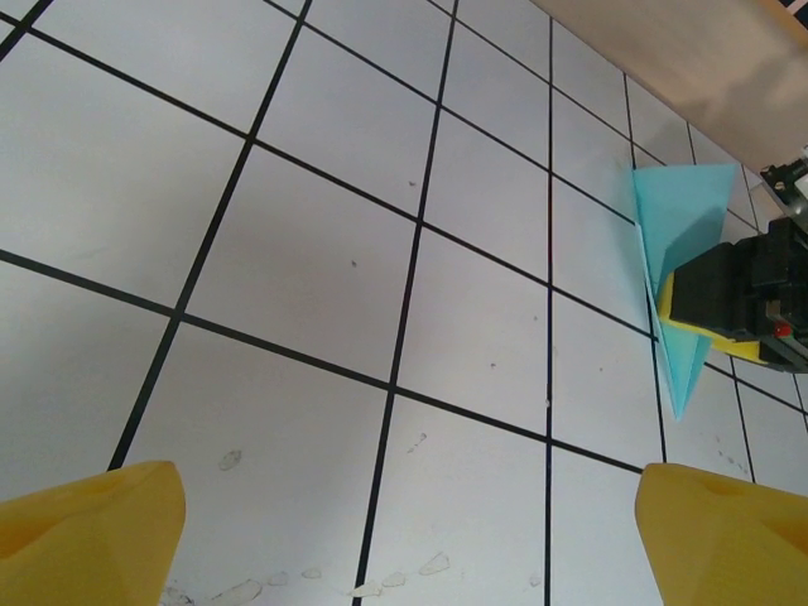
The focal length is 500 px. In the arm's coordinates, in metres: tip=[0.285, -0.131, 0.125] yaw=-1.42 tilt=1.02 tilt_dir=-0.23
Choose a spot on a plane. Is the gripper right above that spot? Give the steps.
Plane: at (686, 208)
Spot straight below the gripper: (242, 515)
Offset right in the picture ≈ 0.295 m
Offset up in the picture ≈ 0.226 m
Picture right, in the arm's axes = (cos(yaw), sin(yaw)) = (cos(-1.42), sin(-1.42)) = (0.150, -0.989)
Picture up, in the arm's axes = (-sin(yaw), cos(yaw)) = (0.989, 0.150)
Move = offset right × picture right + offset up × picture up = 0.295 × (0.150, -0.989) + 0.226 × (0.989, 0.150) = (0.268, -0.258) m
Target = tip + move = (0.285, -0.131) + (0.268, -0.258) = (0.553, -0.389) m
Distance to move = √(0.268² + (-0.258)²) = 0.372 m
Lined up (within 0.02 m)? 0.372 ≥ 0.02, so no
